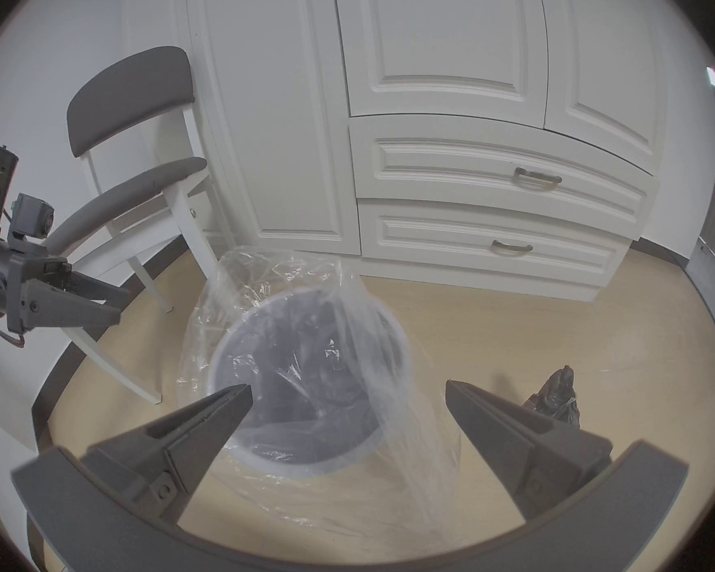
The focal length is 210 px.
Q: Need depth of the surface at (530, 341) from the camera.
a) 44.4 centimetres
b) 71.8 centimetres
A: a) 44.4 centimetres
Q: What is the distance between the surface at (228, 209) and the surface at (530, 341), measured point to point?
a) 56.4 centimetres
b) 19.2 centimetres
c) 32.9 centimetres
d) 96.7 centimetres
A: d) 96.7 centimetres
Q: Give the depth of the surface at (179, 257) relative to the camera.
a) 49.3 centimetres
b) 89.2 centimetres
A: b) 89.2 centimetres
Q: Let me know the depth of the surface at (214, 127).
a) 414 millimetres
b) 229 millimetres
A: a) 414 millimetres
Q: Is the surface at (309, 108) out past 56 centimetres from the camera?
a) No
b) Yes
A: a) No
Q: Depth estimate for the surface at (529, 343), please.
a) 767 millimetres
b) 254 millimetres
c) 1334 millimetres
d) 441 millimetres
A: d) 441 millimetres
